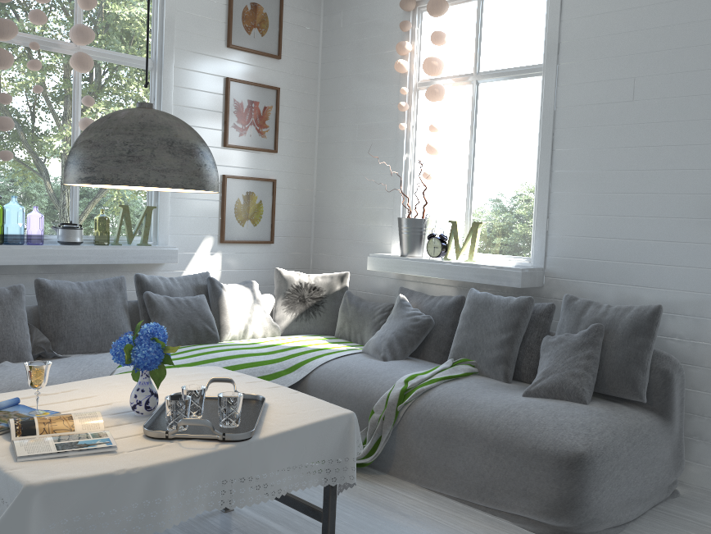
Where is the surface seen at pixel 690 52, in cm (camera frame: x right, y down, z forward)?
(203, -130, 440)

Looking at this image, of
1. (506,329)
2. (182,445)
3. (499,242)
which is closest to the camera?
(182,445)

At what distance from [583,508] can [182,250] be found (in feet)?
12.3

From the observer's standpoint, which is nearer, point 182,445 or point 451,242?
point 182,445

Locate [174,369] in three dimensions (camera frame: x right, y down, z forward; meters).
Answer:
(-0.91, 0.51, 3.65)

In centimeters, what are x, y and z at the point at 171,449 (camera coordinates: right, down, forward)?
(-62, 61, 246)

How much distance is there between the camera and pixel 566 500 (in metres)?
3.52

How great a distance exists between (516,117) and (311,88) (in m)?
2.20

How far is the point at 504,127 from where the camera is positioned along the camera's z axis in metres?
5.44

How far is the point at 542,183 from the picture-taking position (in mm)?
5131

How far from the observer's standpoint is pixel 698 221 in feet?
14.4

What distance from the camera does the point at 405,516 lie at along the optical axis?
12.2 feet

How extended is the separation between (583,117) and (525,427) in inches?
89.1

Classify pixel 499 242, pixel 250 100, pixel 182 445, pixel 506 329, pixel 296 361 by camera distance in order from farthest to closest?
pixel 250 100 → pixel 499 242 → pixel 296 361 → pixel 506 329 → pixel 182 445

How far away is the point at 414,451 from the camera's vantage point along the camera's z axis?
4.19 meters

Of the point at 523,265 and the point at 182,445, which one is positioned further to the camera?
the point at 523,265

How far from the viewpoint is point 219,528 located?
3489mm

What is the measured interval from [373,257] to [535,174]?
147 cm

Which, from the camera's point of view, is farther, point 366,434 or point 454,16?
point 454,16

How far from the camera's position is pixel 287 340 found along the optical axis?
5.58m

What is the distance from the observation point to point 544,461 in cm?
359

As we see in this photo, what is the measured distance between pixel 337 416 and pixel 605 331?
81.5 inches

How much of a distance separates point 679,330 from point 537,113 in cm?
182
